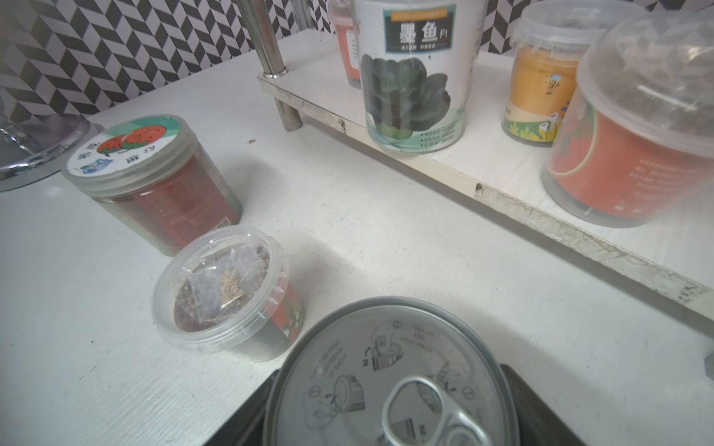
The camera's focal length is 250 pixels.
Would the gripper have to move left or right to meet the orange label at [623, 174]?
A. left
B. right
B
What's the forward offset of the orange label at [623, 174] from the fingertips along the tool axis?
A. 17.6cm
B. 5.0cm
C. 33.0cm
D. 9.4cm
B
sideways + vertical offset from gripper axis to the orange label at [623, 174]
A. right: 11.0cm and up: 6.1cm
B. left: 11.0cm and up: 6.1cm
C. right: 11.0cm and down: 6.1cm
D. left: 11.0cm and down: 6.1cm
A
